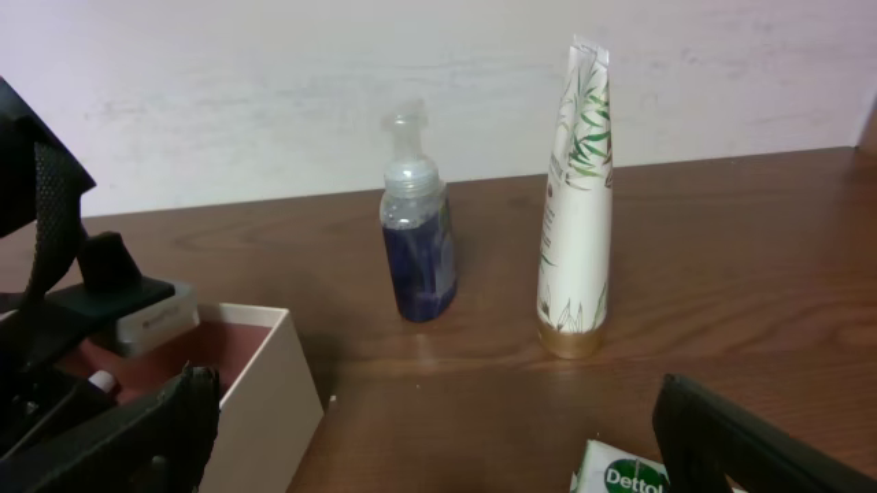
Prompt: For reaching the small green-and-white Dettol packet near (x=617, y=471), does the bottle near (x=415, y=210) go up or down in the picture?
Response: Down.

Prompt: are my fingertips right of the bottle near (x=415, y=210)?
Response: Yes.

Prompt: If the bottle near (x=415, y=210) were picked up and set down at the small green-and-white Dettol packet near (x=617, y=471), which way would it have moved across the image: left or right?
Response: Right.

